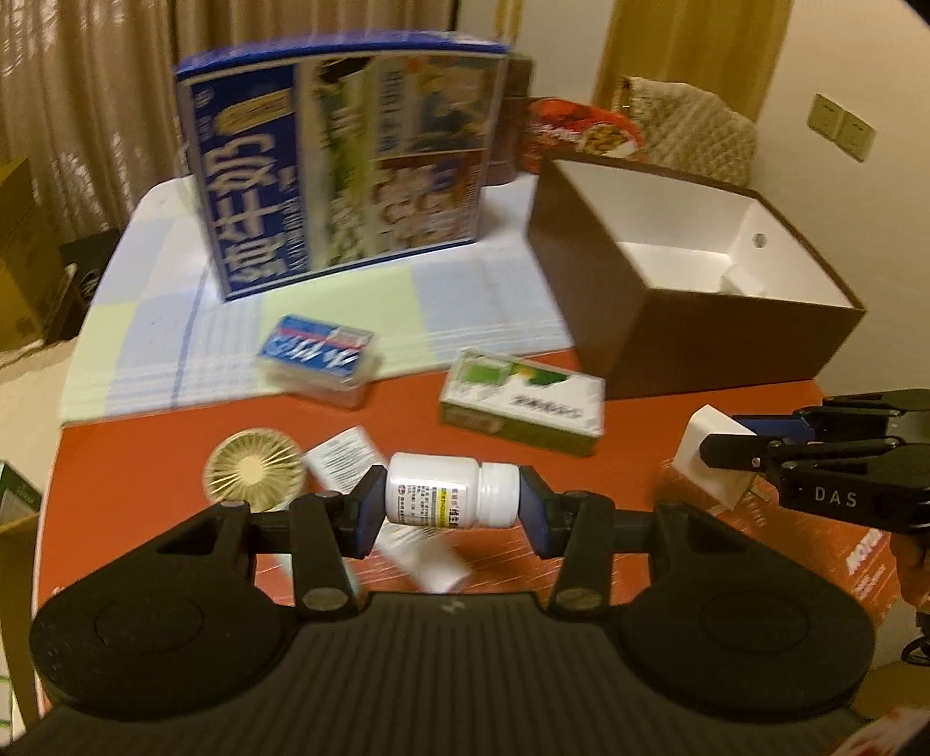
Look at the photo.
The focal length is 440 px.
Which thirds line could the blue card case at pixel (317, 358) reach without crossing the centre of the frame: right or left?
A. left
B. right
A.

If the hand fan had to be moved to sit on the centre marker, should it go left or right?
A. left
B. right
B.

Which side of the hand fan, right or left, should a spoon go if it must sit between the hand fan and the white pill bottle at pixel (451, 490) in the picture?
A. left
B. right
B.

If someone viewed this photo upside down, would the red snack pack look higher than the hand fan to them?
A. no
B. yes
A.

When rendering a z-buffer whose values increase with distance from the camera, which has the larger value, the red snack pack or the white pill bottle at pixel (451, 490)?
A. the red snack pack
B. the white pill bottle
A.

